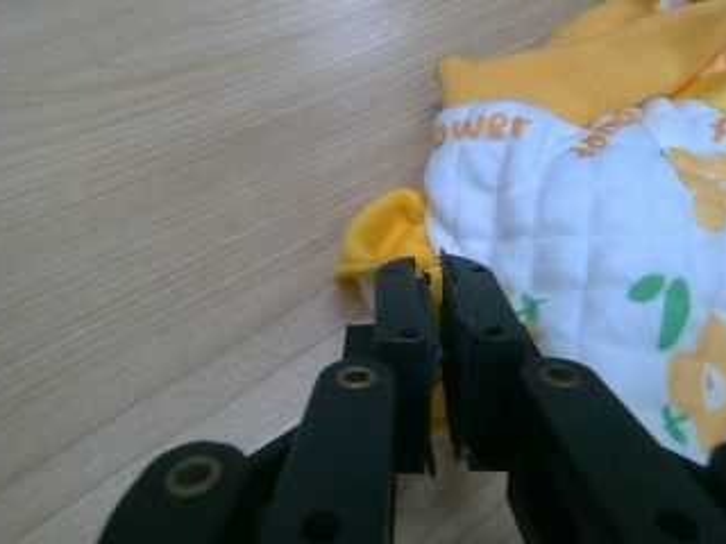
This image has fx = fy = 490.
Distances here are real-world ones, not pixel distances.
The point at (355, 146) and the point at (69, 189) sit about 76 millimeters from each other.
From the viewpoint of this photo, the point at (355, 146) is 137 millimeters away.
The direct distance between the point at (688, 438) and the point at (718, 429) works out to 12 millimeters.
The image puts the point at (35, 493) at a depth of 97 millimeters.
